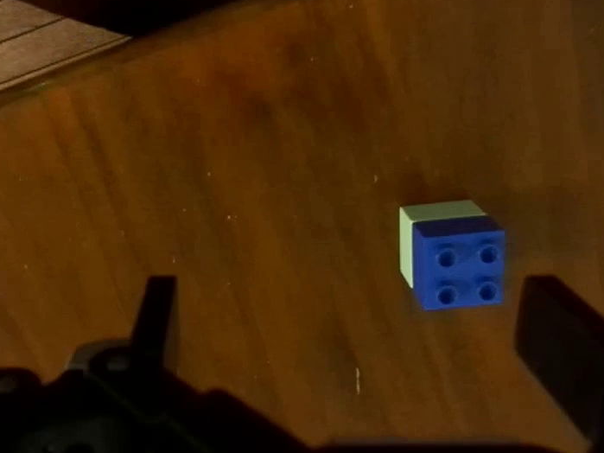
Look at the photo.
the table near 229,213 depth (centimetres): 29.0
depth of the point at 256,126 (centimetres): 27.6
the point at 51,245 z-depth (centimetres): 28.6
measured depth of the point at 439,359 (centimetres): 33.0
